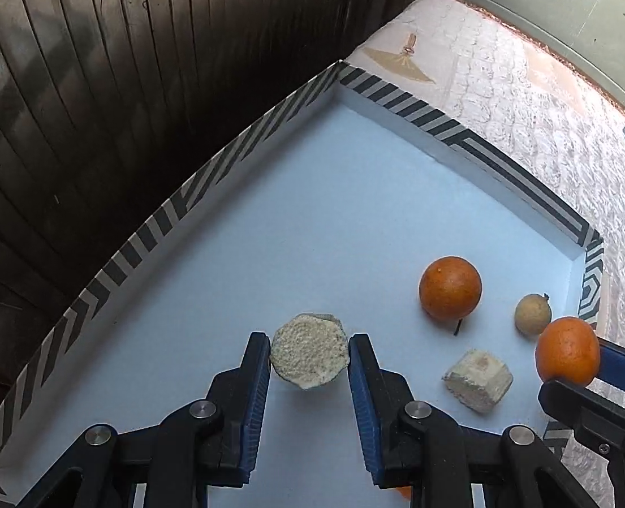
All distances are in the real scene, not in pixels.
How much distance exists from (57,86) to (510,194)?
30.4 cm

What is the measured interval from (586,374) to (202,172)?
193 mm

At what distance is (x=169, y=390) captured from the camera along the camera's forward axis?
14.4 cm

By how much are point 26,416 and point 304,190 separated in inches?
7.76

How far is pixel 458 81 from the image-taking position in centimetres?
29.4

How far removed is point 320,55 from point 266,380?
57.0 cm

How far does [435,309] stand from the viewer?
0.160m

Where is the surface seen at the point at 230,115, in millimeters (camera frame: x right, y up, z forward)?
(-96, 163, 380)

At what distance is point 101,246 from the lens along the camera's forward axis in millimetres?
267

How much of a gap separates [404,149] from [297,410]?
0.180 meters

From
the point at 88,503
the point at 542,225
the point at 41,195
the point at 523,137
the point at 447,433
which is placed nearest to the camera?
the point at 88,503

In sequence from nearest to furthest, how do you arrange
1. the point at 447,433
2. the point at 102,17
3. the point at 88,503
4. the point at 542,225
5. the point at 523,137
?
1. the point at 88,503
2. the point at 447,433
3. the point at 102,17
4. the point at 542,225
5. the point at 523,137

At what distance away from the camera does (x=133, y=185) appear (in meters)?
0.278

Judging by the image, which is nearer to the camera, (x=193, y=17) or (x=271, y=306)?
(x=271, y=306)

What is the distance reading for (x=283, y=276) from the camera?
6.97 inches

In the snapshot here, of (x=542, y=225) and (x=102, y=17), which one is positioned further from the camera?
(x=542, y=225)

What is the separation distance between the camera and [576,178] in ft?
0.853

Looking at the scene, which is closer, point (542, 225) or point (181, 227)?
point (181, 227)

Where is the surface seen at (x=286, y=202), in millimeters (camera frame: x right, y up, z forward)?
(-15, 29, 198)

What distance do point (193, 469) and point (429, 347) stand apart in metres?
0.140

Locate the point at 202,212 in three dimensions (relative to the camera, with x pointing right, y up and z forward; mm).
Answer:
(-58, 22, 178)

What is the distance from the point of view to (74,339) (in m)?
0.130

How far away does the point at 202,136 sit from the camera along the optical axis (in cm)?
34.8
